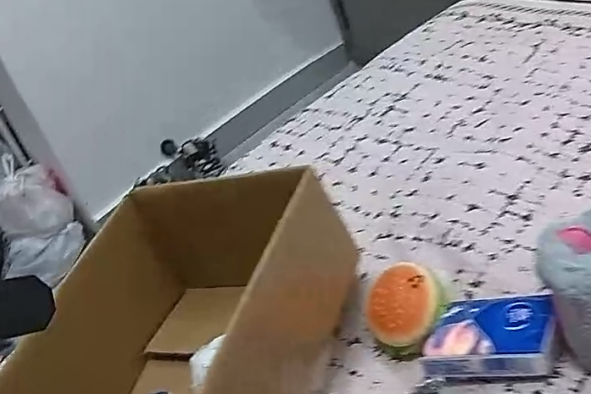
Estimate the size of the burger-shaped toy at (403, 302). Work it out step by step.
Physical size ~ 5.4 cm
Opposite edges: (377, 344), (426, 267)
Size in pixels = sqrt((426 - 377)**2 + (344 - 267)**2) = 91 px
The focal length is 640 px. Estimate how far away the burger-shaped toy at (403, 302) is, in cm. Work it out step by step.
Depth = focal length * physical size / size in pixels = 640 * 5.4 / 91 = 38.0 cm
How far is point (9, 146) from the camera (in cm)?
143.5
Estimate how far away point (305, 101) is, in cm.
174.2
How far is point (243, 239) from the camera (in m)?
0.427
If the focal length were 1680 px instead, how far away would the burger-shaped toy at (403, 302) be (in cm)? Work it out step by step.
Depth = focal length * physical size / size in pixels = 1680 * 5.4 / 91 = 99.7 cm
